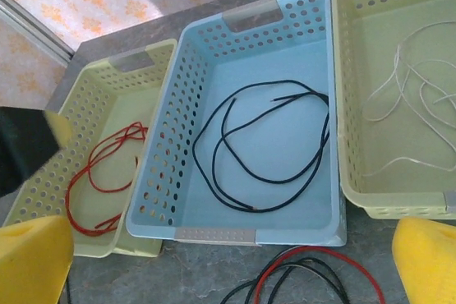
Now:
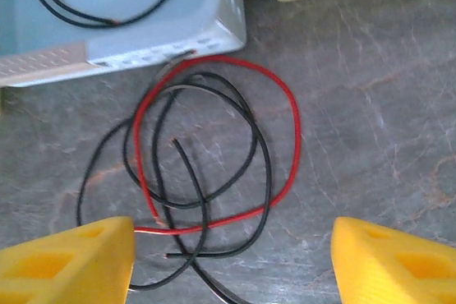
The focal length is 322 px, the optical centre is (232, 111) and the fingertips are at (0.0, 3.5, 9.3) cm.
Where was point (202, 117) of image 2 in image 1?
[308, 293]
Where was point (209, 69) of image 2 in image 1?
[317, 256]
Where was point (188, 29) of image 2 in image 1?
[320, 237]
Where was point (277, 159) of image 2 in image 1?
out of view
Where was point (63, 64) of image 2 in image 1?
[239, 240]
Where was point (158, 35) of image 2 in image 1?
[300, 236]
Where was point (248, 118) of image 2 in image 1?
[345, 302]
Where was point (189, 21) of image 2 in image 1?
[319, 233]
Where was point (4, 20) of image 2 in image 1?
[182, 193]
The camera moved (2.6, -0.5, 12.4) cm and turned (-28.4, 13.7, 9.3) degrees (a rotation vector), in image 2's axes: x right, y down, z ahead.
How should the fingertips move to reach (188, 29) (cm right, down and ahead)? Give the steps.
In image 1: (320, 237)
Lens distortion: small
With the camera's turn undone = (320, 237) rotated by (28.4, -13.7, -9.3) degrees = (242, 62)
Shift in x = 242 − 188 = 54 px
Pixels from centre = 242 − 232 = 10 px
Depth = (focal length × move right − pixels from centre × move ahead) ÷ shift = (322 × 2.6 − 10 × 12.4) ÷ 54 = (837.2 − 124) ÷ 54 = 713.2 ÷ 54 = 13.2 cm
Right of the camera = (x − centre x) × depth ÷ focal length = (188 − 232) × 13.2 ÷ 322 = -1.8 cm
Down from the camera = (y − centre y) × depth ÷ focal length = (29 − 111) × 13.2 ÷ 322 = -3.4 cm
Offset = (right, down, depth) − fingertips = (-1.8, -3.4, 13.2) − (0.0, 3.5, 9.3) = (-1.8, -6.9, 3.9) cm
Would the fingertips close on that exact spot? no
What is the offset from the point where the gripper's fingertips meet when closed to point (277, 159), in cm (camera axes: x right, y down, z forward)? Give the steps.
In image 1: out of view, so can't triangulate
Estimated depth ≈ 20.0 cm
Right of the camera = (x − centre x) × depth ÷ focal length = (277 − 232) × 20.0 ÷ 322 = 2.8 cm
Down from the camera = (y − centre y) × depth ÷ focal length = (159 − 111) × 20.0 ÷ 322 = 3.0 cm
Offset = (right, down, depth) − fingertips = (2.8, 3.0, 20.0) − (0.0, 3.5, 9.3) = (2.8, -0.5, 10.7) cm
Would the fingertips close on that exact spot? no
